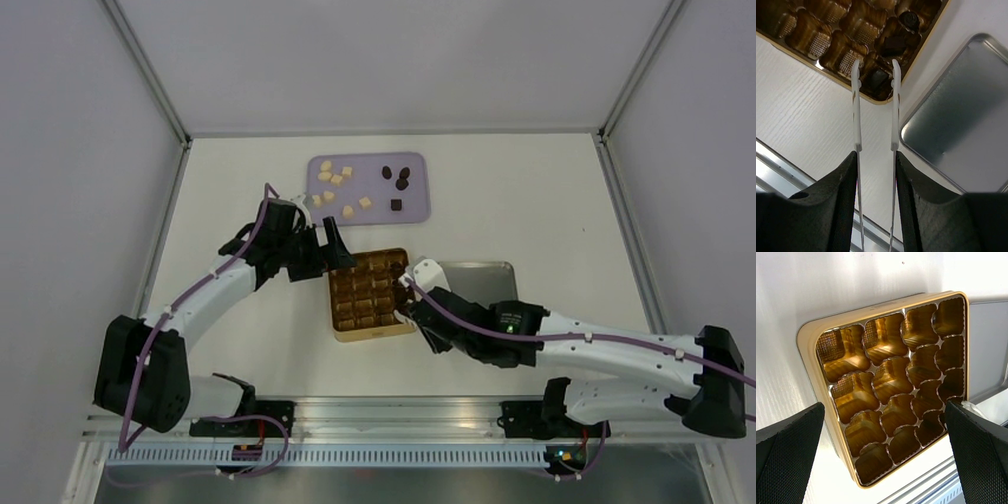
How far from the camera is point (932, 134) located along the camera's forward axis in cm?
28.6

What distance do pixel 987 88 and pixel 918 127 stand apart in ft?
0.362

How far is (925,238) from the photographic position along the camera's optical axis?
6.1cm

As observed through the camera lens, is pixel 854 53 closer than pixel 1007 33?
Yes

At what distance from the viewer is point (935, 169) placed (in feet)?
0.957

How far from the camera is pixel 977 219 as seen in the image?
3.4 centimetres

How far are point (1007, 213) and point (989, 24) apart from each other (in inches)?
12.37

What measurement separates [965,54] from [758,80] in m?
0.278

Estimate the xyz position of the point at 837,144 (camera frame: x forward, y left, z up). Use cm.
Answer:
(27.9, 6.0, -2.5)

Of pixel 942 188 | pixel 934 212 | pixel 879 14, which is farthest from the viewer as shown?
pixel 879 14

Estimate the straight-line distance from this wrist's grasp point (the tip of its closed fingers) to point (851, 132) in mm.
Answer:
135

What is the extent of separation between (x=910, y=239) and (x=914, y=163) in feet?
0.701

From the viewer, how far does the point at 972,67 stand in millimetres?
281

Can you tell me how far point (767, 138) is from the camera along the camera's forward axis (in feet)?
0.891

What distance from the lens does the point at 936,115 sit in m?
0.284

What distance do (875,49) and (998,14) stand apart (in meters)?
0.177

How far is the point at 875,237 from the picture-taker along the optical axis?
0.291 metres

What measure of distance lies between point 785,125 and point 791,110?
0.022 meters

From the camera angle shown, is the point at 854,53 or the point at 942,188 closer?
the point at 942,188

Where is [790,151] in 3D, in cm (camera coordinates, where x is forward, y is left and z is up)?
(27.5, 12.4, -3.4)

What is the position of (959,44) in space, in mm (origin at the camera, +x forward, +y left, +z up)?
(277, -104, 110)

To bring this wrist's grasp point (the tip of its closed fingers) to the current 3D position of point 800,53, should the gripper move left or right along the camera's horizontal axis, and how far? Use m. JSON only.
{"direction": "left", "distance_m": 0.082}

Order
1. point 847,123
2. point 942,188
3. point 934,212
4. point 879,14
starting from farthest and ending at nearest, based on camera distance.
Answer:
point 847,123
point 879,14
point 942,188
point 934,212

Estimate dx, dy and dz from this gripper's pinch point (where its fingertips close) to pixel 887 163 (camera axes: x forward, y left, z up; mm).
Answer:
(136, -12, -31)

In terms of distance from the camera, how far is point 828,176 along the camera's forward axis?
3.87 inches

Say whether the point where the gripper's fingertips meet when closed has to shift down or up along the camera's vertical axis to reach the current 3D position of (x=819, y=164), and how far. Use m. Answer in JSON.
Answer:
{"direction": "down", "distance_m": 0.032}
